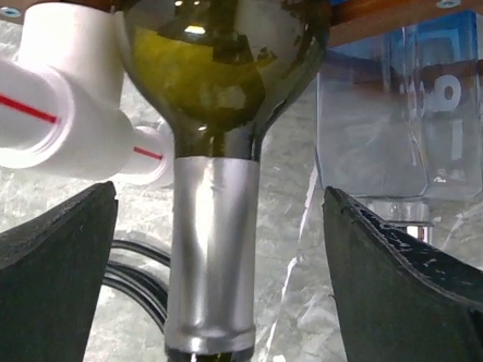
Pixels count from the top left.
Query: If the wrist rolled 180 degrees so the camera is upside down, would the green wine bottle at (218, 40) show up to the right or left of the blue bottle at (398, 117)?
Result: Right.
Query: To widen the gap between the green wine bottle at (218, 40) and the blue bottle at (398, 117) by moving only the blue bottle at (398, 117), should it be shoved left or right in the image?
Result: Right.
